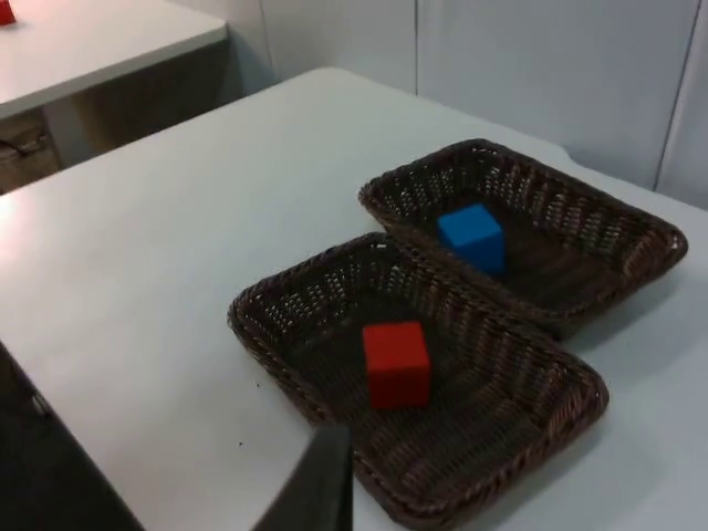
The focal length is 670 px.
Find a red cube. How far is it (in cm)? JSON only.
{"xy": [394, 345], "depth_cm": 55.0}
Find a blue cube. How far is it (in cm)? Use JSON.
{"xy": [470, 232], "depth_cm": 66.0}
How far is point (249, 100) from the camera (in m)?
1.10
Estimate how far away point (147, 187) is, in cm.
90.2
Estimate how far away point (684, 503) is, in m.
0.49
